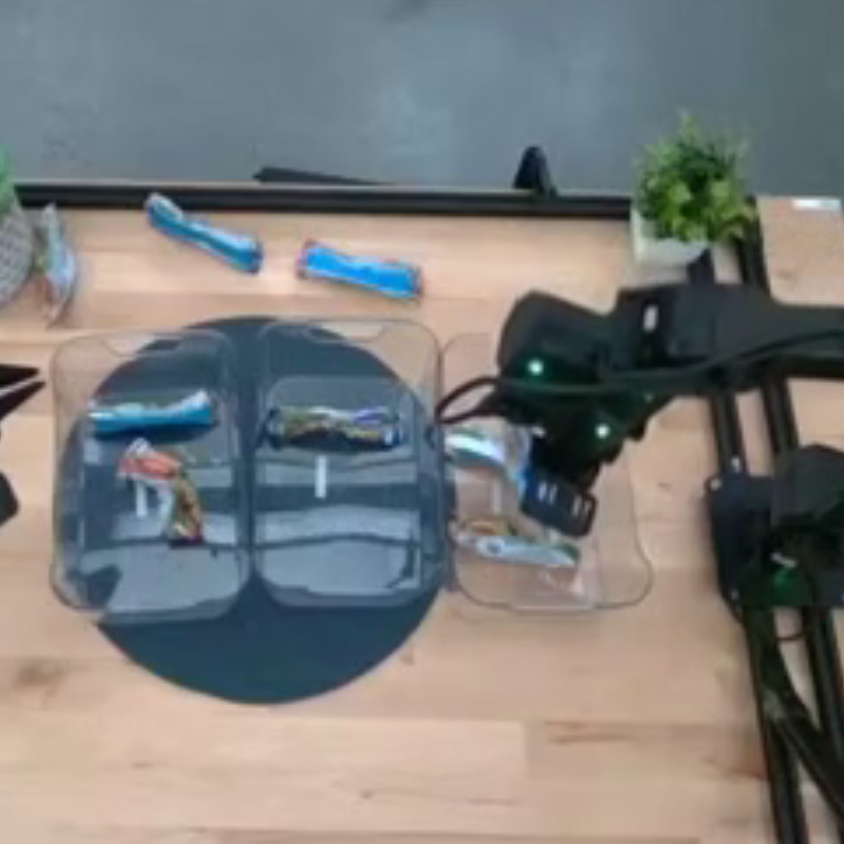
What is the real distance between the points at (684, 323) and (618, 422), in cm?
12.0
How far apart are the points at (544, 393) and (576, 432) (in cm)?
4.0
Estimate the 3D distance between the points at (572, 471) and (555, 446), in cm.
2.6
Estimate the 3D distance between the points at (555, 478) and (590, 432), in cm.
4.5
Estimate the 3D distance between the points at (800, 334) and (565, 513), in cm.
21.9
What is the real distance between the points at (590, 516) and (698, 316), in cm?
18.8
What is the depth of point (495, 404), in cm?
87.8
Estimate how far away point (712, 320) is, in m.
0.743
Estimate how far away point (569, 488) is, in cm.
86.5
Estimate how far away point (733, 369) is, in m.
0.736
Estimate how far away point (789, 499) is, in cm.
91.8
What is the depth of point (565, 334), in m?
0.796
